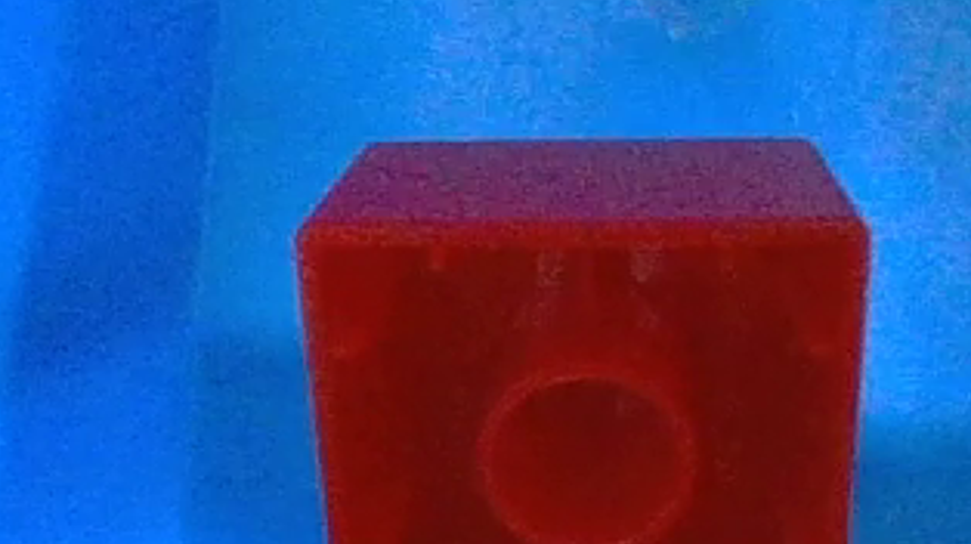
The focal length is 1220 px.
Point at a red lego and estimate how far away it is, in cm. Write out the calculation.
Position in the image: (586, 350)
Edges: (329, 525), (845, 525)
Apparent span = 845 - 329 = 516 px
Physical span ≈ 2.8 cm
Depth = focal length × physical span / apparent span = 1220 × 2.8 / 516 = 6.6 cm
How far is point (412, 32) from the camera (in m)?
0.157
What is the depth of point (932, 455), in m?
0.154
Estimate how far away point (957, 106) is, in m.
0.150
